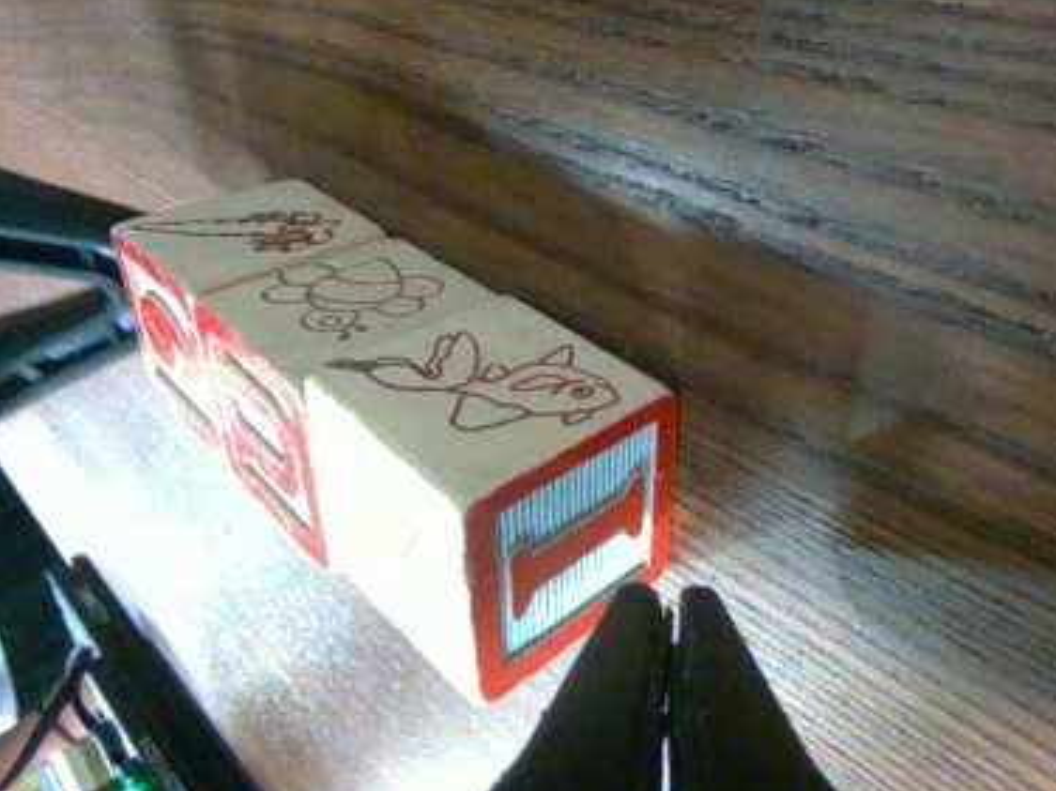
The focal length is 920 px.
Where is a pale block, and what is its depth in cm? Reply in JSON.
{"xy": [491, 434], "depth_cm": 9.4}
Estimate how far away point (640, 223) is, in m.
0.100
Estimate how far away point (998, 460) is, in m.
0.078
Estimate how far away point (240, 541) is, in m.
0.269
